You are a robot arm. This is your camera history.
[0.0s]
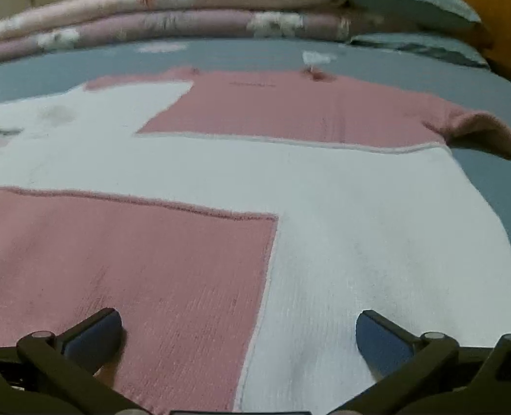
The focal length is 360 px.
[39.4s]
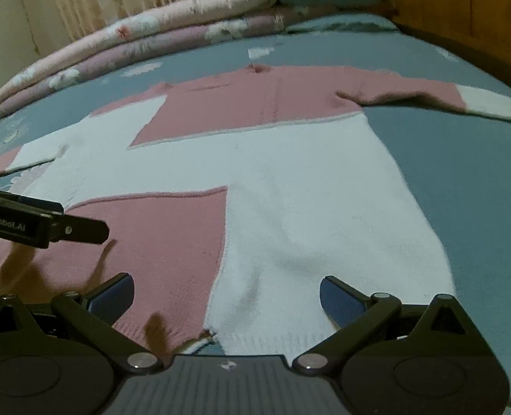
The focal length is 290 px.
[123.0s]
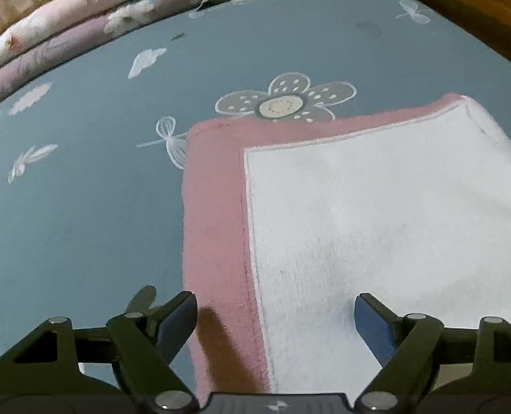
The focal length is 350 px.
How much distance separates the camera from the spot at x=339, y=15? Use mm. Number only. 529
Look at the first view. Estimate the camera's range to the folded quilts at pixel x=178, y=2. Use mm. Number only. 973
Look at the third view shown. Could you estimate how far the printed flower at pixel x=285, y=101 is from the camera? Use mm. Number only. 363
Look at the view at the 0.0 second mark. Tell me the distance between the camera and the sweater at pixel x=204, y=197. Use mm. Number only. 216
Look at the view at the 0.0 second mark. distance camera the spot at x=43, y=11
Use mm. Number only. 1046
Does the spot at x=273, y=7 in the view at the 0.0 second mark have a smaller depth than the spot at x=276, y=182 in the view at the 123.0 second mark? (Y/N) N
